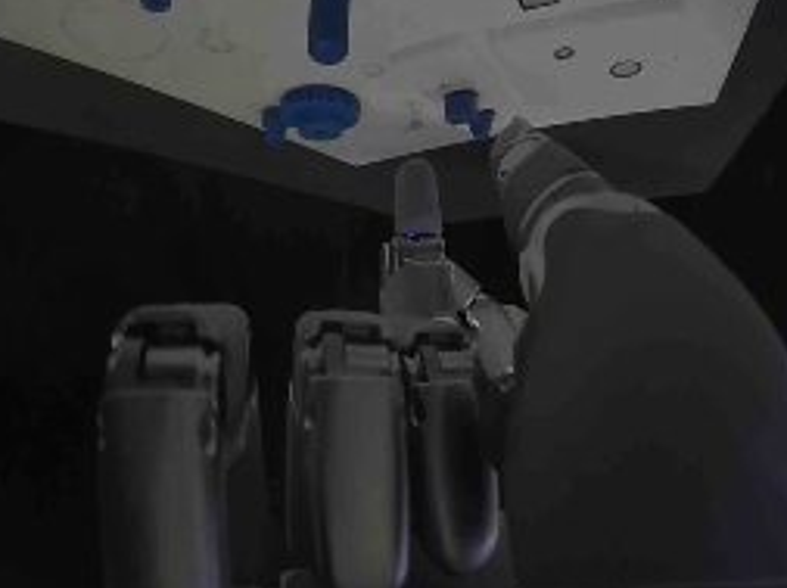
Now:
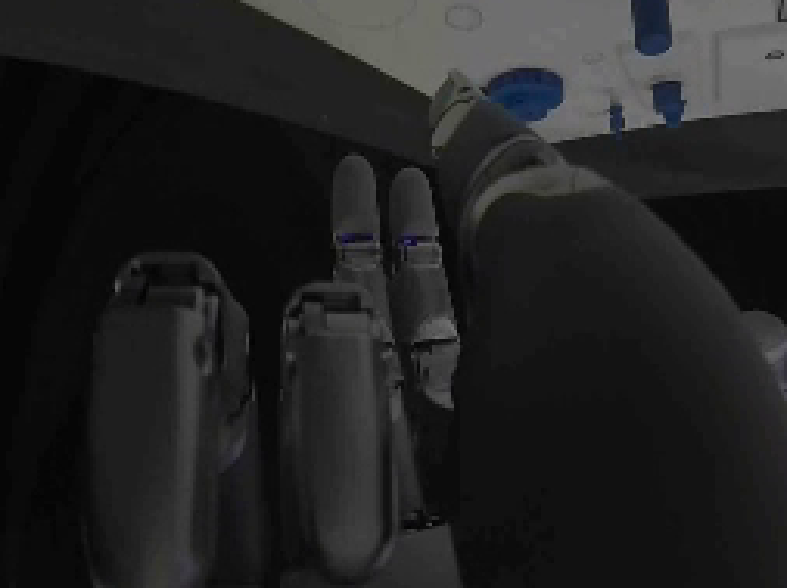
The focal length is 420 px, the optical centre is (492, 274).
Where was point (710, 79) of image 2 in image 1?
[509, 85]
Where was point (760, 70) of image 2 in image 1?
[556, 71]
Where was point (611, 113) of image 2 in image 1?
[417, 128]
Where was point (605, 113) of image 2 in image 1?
[411, 128]
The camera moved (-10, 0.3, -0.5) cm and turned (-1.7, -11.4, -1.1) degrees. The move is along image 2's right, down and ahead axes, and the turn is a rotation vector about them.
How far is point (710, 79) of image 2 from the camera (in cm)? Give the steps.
Match in image 1: (509, 85)
Lens distortion: too large to triangulate
Estimated depth: about 29.4 cm
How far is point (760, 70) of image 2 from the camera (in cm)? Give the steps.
Match in image 1: (556, 71)
Lens distortion: too large to triangulate
Estimated depth: about 26.7 cm
